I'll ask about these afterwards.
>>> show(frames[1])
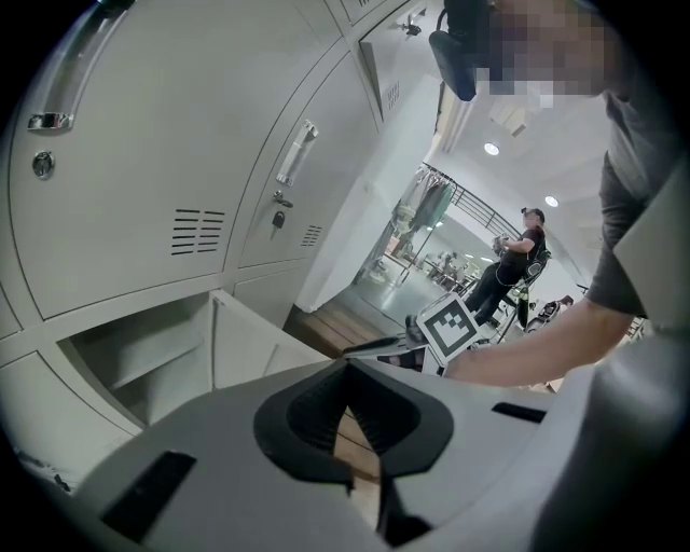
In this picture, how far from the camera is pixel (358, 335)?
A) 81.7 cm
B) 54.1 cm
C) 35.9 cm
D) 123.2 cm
A
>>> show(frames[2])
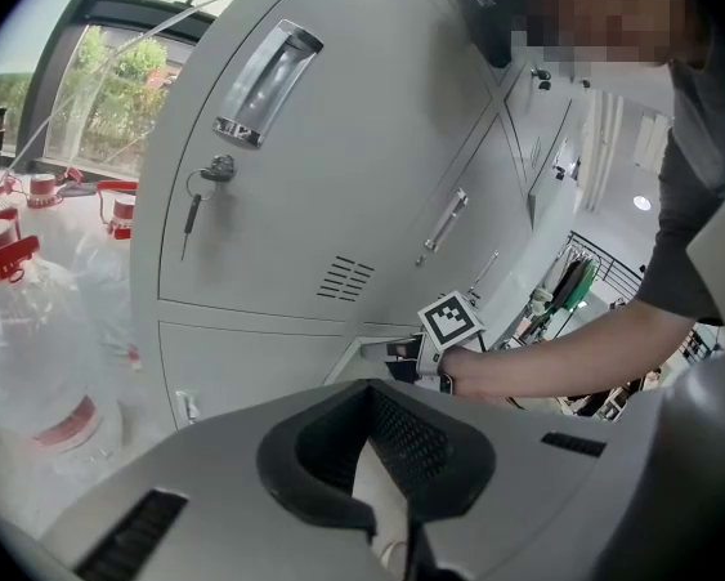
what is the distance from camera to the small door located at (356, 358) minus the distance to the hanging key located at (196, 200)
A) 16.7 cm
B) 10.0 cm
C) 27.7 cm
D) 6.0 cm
C
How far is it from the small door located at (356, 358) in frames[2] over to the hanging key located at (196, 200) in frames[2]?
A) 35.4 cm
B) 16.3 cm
A
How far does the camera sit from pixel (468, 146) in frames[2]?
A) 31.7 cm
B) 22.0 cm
B
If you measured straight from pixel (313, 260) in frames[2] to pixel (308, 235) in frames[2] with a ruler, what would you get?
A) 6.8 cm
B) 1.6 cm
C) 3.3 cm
C
